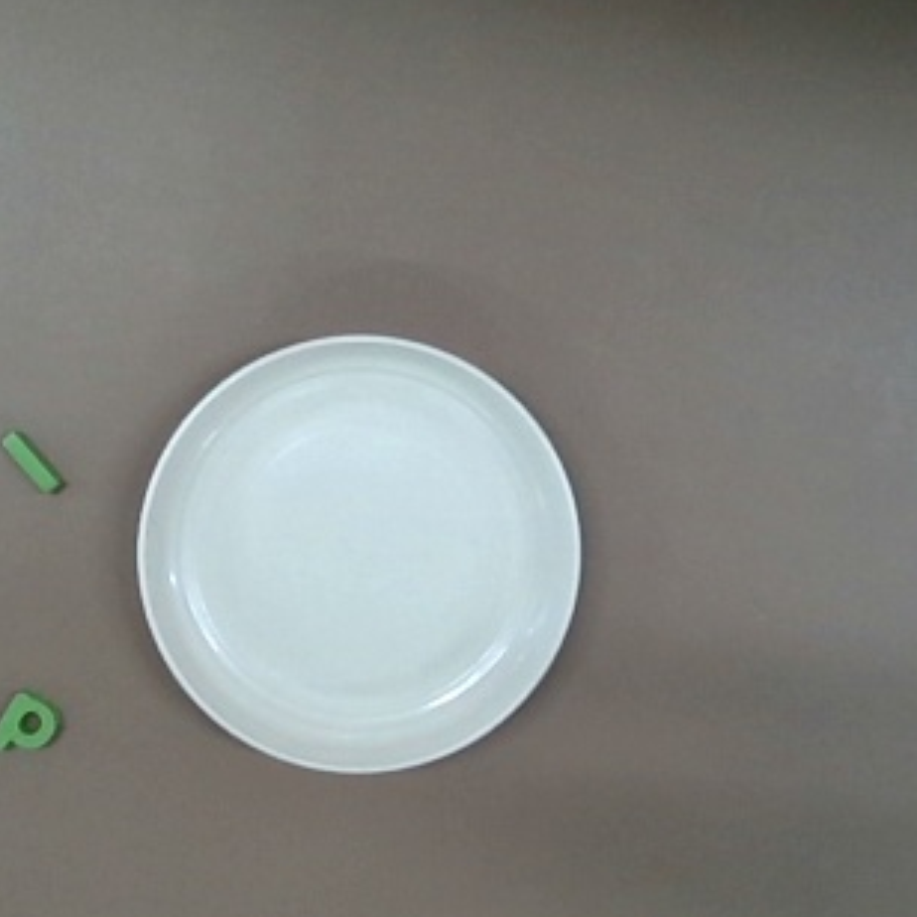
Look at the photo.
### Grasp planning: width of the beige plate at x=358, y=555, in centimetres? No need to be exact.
20

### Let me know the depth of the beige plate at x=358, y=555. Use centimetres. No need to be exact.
54

